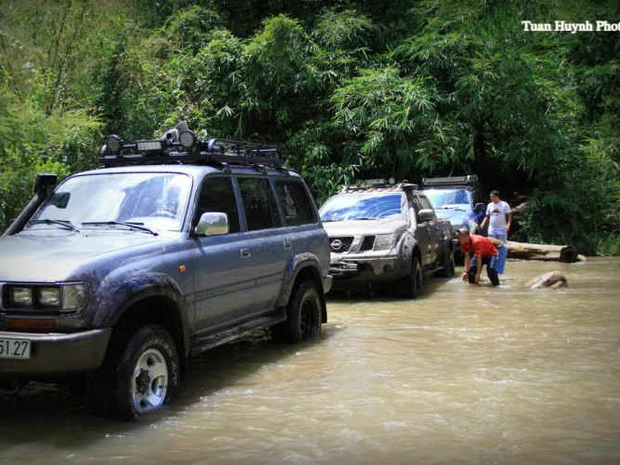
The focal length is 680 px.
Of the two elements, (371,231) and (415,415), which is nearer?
(415,415)

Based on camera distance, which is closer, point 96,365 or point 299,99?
point 96,365

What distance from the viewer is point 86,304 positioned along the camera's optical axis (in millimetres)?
4343

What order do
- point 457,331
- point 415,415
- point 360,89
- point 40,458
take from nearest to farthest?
point 40,458
point 415,415
point 457,331
point 360,89

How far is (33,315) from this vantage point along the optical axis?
14.1ft

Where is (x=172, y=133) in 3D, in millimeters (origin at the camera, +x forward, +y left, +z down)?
(6685, 1355, -977)

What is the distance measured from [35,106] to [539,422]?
11.8m

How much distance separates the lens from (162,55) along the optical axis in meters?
20.0

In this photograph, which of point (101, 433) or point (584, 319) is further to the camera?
point (584, 319)

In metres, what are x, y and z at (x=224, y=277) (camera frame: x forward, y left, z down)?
(5.86, 0.74, 0.39)

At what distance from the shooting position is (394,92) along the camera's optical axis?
1759 cm

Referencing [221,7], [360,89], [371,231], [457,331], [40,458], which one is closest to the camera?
[40,458]

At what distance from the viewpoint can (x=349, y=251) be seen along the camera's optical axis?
34.4ft

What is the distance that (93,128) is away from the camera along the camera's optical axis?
1323cm

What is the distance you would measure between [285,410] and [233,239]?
1729 millimetres

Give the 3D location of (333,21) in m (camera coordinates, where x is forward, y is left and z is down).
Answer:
(19.13, -0.65, -5.93)

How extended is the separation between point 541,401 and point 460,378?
2.78 feet

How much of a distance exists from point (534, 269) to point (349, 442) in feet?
39.3

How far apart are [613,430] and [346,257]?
20.0 feet

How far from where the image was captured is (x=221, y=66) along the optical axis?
18300 millimetres

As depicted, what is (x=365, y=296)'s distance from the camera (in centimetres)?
1153

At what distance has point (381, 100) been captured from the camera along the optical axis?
17.2 meters

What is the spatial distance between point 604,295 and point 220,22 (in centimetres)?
1402
